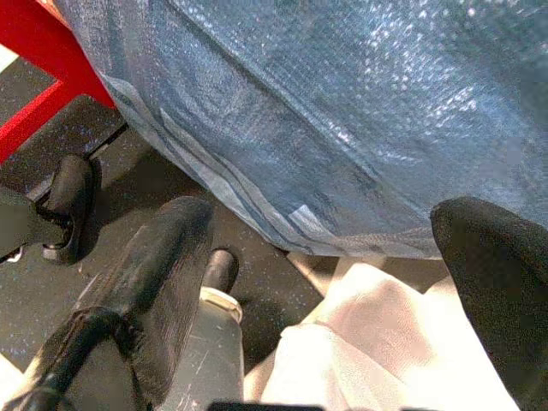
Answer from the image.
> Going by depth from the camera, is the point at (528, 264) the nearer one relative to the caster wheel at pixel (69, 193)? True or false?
true
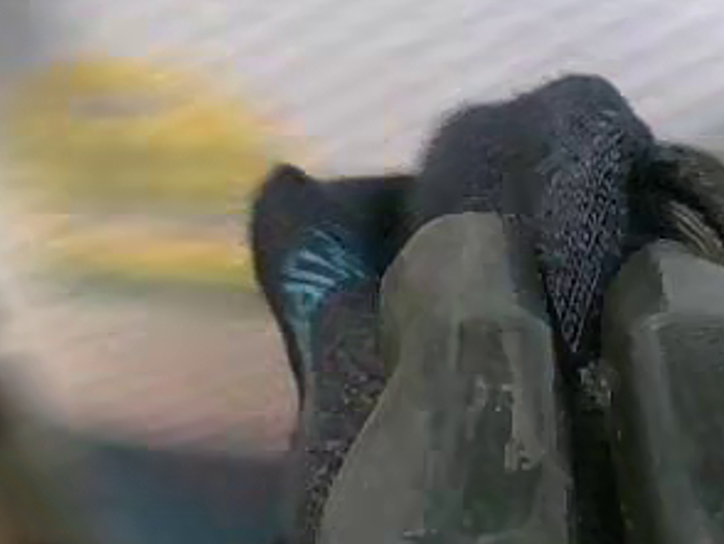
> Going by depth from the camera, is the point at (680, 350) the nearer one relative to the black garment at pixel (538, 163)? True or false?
true
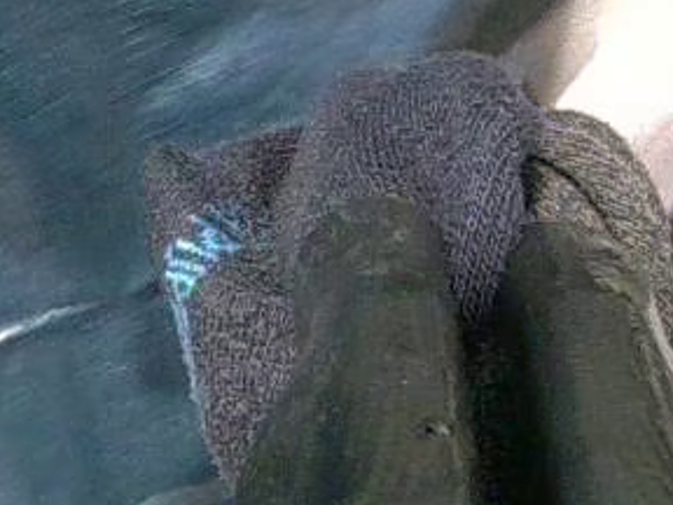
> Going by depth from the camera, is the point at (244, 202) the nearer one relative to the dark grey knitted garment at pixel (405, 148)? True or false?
false
